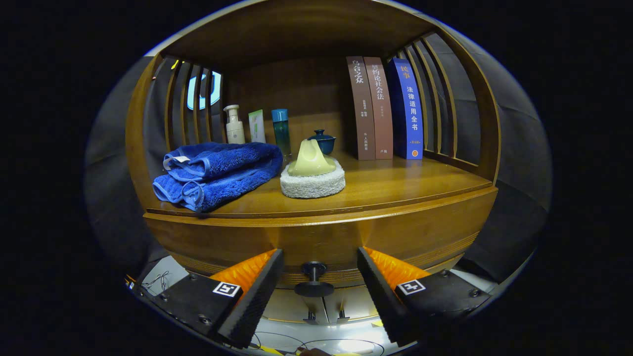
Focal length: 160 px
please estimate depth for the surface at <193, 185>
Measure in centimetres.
14.0 centimeters
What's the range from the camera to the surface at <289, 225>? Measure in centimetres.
12.3 centimeters
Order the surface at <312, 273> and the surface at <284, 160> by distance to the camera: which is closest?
The surface at <312, 273>
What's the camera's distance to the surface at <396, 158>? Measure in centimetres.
29.9 centimeters
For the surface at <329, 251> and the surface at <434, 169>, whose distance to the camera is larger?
The surface at <434, 169>
